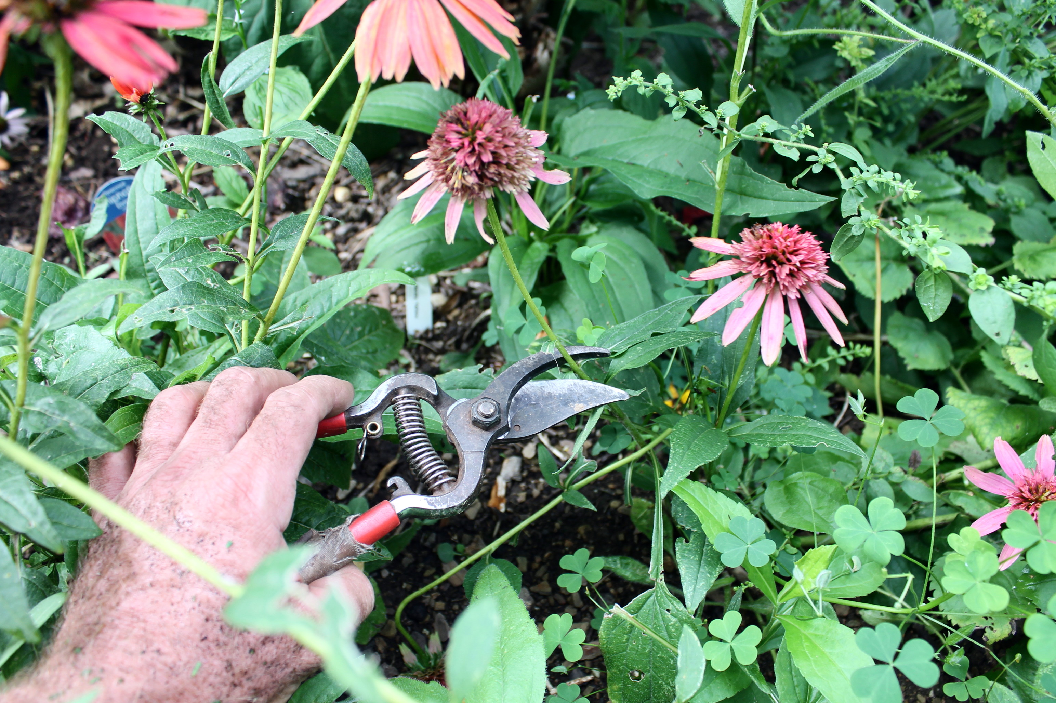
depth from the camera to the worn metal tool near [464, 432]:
37.0 cm
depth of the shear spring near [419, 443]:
35.9 cm
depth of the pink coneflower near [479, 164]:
34.9 cm
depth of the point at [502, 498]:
51.7 cm
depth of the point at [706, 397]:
43.7 cm
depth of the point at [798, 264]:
35.2 cm
